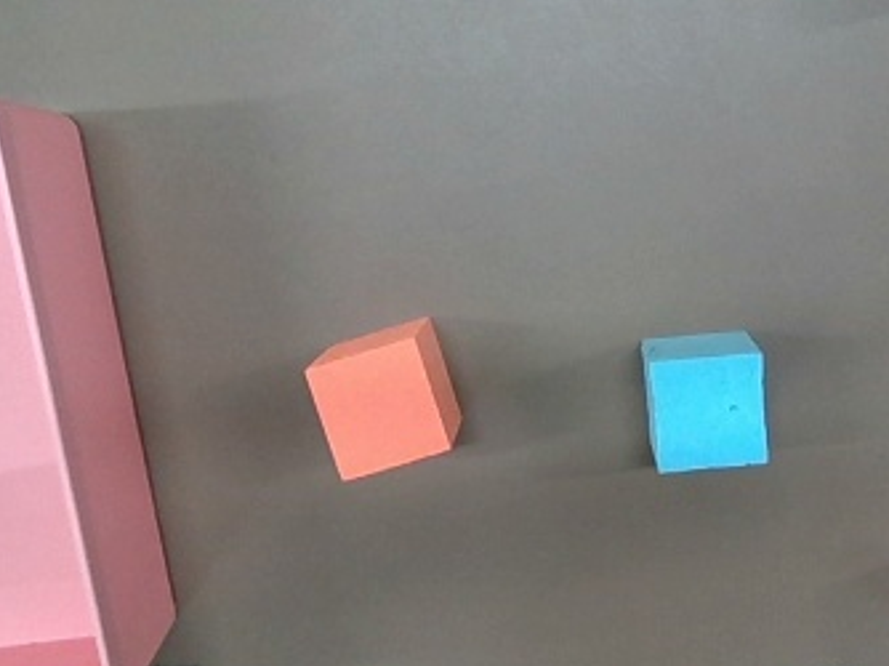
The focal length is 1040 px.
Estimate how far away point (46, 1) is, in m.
0.549
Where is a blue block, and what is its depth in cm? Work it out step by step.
Location: (704, 376)
Opposite edges: (646, 407), (763, 396)
Apparent size = sqrt((763 - 646)^2 + (407 - 396)^2) = 118 px
Real size ≈ 5.9 cm
Depth = focal length * real size / apparent size = 1040 * 5.9 / 118 = 52.0 cm
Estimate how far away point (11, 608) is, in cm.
60.3
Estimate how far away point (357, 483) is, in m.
0.596
